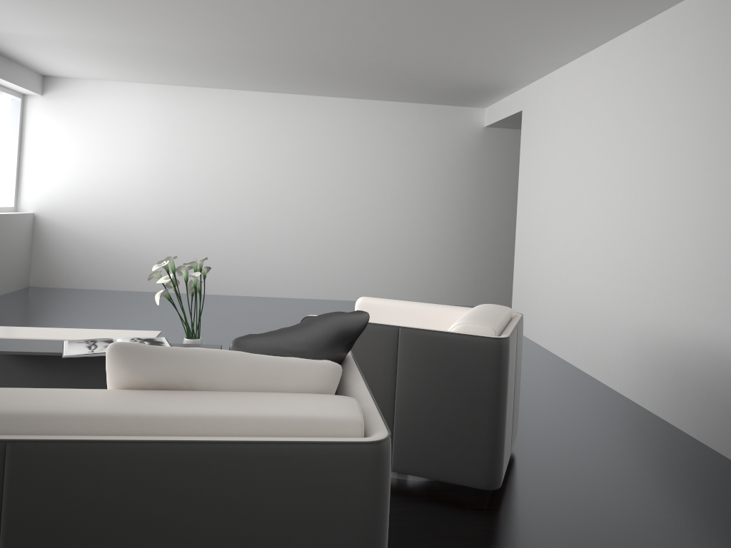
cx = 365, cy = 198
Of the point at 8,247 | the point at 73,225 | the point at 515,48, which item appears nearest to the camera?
the point at 515,48

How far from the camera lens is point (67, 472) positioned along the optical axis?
1.23 m

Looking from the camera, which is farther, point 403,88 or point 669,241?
point 403,88

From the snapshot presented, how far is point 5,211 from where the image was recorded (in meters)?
7.14

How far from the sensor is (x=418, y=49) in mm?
5258

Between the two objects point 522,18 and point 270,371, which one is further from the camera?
point 522,18

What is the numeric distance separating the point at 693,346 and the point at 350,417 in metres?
2.83

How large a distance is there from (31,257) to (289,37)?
4516 millimetres

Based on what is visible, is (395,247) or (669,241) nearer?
(669,241)

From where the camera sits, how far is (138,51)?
5892mm

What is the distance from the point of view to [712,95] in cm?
344

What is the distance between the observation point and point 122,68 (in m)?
6.73

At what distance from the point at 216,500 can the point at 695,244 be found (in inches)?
123

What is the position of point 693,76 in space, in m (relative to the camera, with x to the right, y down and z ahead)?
(1.89, -0.70, 3.62)

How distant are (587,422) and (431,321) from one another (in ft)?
3.75

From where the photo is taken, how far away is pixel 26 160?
292 inches

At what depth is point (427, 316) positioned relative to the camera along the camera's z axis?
332cm

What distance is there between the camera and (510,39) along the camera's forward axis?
480cm

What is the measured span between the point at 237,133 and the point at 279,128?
0.51 m

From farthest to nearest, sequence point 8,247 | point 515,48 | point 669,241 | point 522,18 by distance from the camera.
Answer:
point 8,247 → point 515,48 → point 522,18 → point 669,241

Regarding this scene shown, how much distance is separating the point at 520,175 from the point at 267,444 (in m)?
5.57

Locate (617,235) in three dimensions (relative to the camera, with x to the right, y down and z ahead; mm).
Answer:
(1764, 260, 4394)

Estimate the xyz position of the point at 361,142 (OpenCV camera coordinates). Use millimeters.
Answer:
(-49, -698, 7797)
